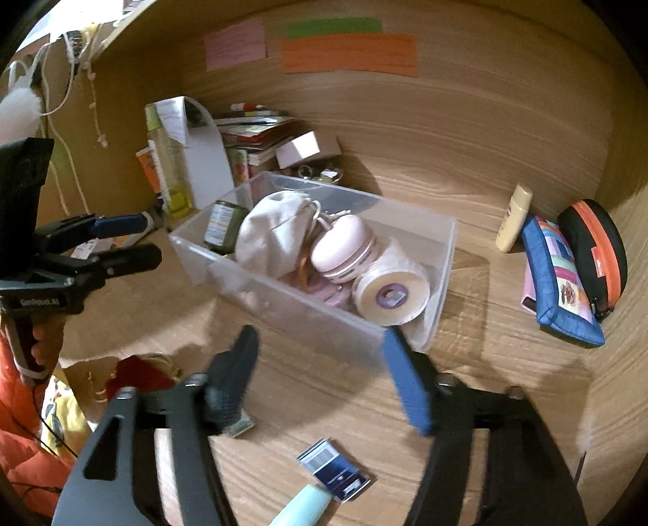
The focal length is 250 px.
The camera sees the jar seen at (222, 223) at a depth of twenty-five centimetres.
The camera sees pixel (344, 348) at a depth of nineteen centimetres.
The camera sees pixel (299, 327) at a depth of twenty-one centimetres.
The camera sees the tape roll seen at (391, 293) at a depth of twenty centimetres.
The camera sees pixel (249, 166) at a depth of thirty-three centimetres.
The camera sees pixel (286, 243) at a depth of twenty centimetres.
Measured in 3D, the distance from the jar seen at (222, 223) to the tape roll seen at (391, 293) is eighteen centimetres.
